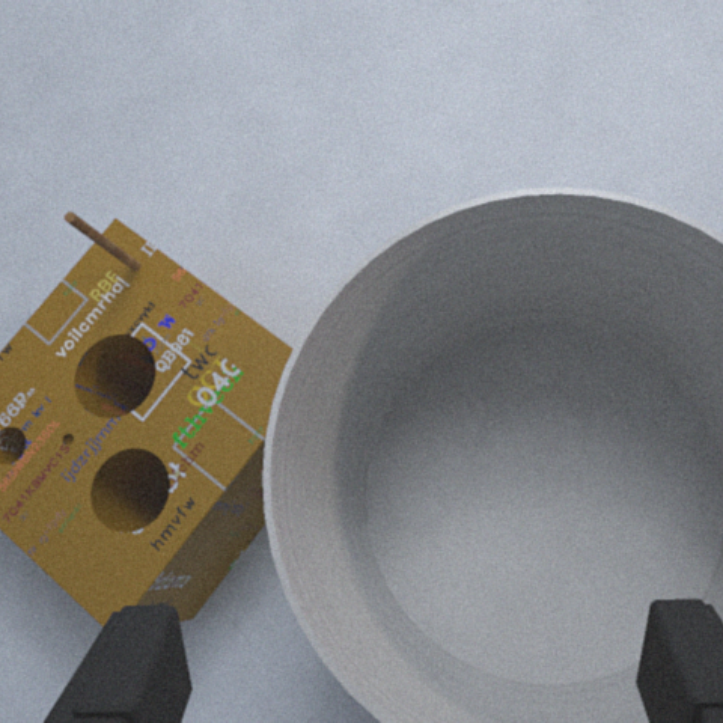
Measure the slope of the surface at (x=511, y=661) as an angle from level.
approx. 0°
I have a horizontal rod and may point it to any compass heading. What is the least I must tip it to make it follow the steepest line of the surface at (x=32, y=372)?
approx. 0°
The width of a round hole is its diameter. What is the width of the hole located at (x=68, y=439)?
approx. 0.005 m
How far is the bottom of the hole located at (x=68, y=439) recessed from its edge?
approx. 0.004 m
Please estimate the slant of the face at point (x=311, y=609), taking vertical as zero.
approx. 0°
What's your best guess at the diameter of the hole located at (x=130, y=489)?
approx. 0.033 m
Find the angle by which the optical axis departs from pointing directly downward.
approx. 19°
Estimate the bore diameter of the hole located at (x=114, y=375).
approx. 0.035 m
